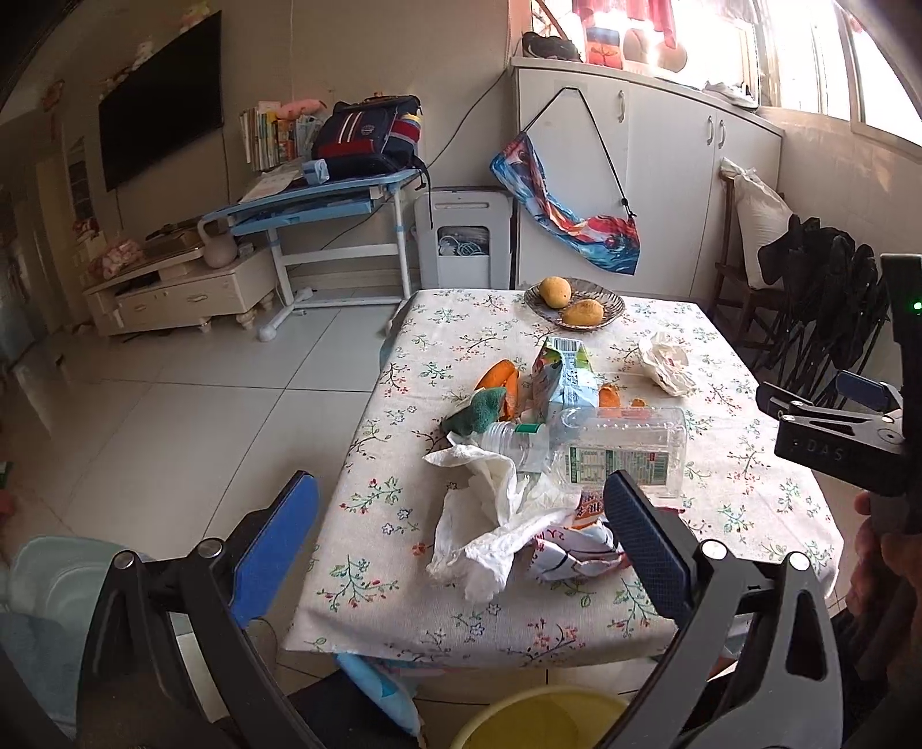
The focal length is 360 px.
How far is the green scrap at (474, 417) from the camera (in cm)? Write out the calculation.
Real size ≈ 5.8 cm
Opposite edges: (455, 434), (506, 390)
Size in the image = √((506 − 455)² + (434 − 390)²) = 67 px
Depth = focal length × real size ÷ size in the image = 360 × 5.8 ÷ 67 = 31.2 cm
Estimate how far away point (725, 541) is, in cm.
20.6
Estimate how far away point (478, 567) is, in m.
0.16
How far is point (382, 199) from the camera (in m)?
1.09
